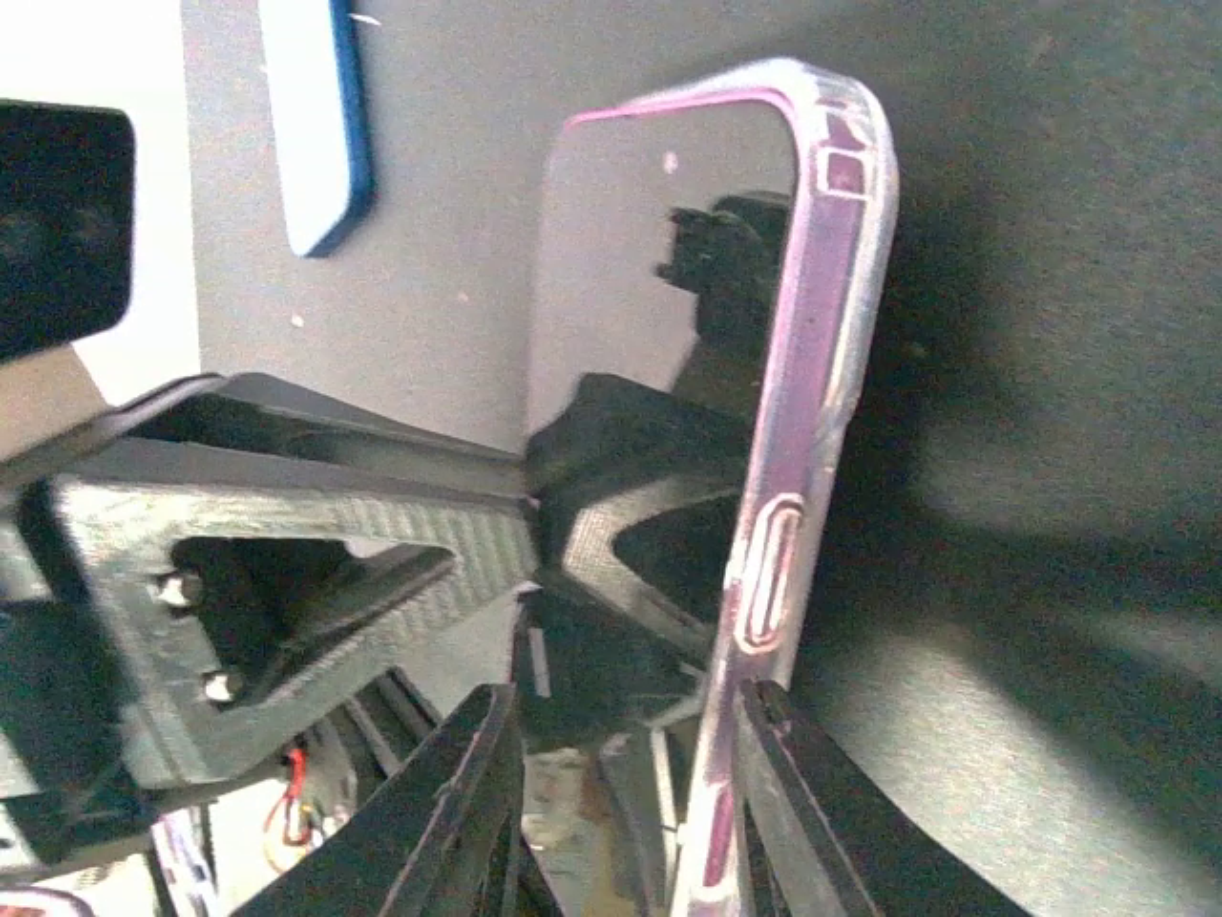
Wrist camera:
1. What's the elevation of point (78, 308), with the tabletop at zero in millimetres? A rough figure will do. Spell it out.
eighty-eight millimetres
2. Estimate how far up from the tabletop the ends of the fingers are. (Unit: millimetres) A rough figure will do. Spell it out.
forty millimetres
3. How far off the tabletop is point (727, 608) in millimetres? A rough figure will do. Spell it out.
thirty millimetres
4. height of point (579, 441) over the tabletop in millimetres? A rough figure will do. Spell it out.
twenty millimetres
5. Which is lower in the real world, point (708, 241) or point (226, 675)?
point (708, 241)
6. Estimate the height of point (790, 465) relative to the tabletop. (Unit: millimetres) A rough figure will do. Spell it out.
twenty-four millimetres
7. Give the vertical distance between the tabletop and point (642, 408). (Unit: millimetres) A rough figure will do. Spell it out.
twenty-one millimetres
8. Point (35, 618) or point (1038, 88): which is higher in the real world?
point (35, 618)
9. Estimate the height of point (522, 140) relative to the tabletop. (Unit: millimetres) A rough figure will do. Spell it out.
zero millimetres
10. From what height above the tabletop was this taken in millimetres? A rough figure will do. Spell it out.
ninety-six millimetres
